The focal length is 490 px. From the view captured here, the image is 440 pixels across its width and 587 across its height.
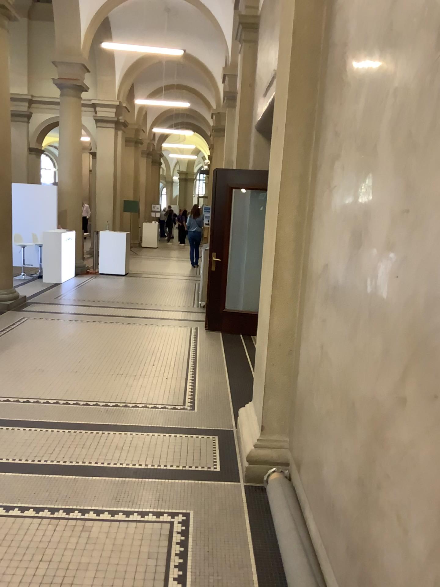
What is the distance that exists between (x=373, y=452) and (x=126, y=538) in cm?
144

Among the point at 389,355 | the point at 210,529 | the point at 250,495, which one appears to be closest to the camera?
the point at 389,355

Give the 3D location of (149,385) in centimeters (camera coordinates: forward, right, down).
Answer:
(443, -65, 85)

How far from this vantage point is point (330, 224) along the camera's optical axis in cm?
231

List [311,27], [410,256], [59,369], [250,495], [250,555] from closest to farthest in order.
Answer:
[410,256], [250,555], [311,27], [250,495], [59,369]

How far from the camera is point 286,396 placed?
9.89ft

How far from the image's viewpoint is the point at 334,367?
2.12 meters

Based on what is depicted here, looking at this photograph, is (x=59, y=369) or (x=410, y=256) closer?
(x=410, y=256)

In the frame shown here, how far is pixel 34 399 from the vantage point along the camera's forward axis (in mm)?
4016

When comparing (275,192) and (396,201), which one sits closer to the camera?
(396,201)

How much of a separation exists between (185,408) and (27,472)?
1.40 meters

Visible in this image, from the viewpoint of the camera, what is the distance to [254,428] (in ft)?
10.5

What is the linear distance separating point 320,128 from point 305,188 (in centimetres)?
36

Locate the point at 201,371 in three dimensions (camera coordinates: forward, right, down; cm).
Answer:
(486, -19, 79)

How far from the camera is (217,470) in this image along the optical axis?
10.2ft

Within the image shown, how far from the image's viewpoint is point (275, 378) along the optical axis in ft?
10.2

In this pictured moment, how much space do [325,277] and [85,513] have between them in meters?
1.76

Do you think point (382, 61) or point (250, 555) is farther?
point (250, 555)

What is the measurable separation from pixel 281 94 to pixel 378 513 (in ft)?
7.47

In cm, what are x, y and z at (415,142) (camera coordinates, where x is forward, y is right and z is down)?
(141, 56, -43)

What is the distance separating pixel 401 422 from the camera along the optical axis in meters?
1.42

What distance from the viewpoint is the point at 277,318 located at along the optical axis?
10.2ft

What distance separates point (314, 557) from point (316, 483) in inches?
12.1
